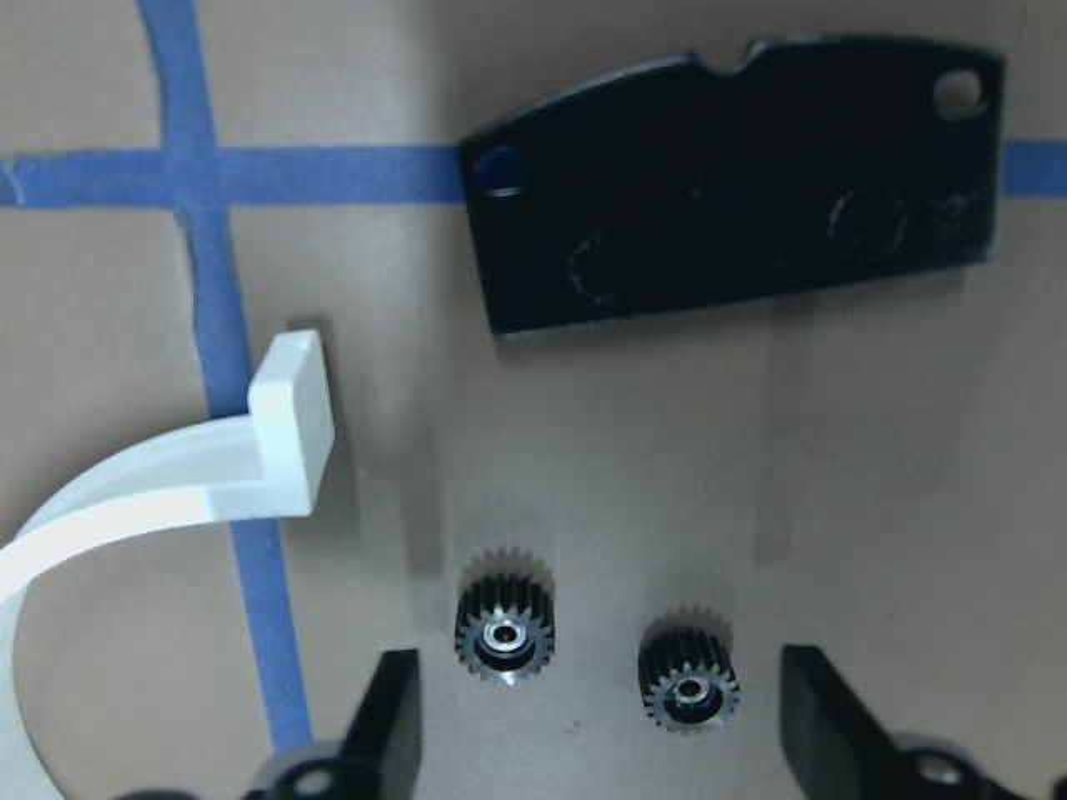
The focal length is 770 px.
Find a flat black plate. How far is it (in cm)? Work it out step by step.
Pixel: (734, 185)
Edges: (469, 216), (998, 136)
Span in the image = √((998 − 469)² + (216 − 136)²) = 535 px
Real span ≈ 8.9 cm
Distance = focal length × real span / span in the image = 770 × 8.9 / 535 = 12.8 cm
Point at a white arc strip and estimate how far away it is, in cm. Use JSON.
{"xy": [150, 485], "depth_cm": 13.8}
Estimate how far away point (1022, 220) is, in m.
0.143
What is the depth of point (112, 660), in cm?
17.8
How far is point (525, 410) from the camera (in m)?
0.156
